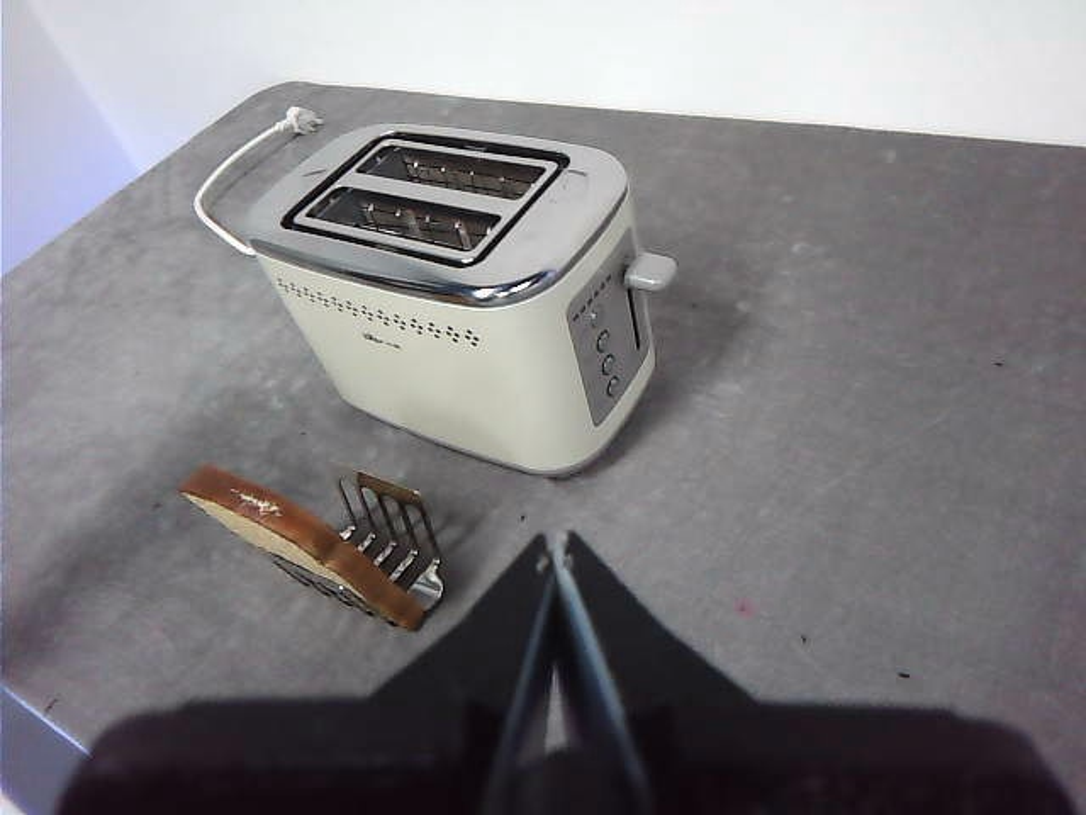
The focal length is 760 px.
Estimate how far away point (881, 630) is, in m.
0.42
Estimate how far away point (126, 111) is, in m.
1.41
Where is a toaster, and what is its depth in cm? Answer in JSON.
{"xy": [467, 304], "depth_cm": 41.5}
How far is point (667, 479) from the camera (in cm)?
51.8
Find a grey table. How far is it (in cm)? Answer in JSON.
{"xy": [881, 425], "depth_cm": 51.3}
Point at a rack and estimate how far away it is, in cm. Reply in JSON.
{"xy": [382, 545], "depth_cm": 52.6}
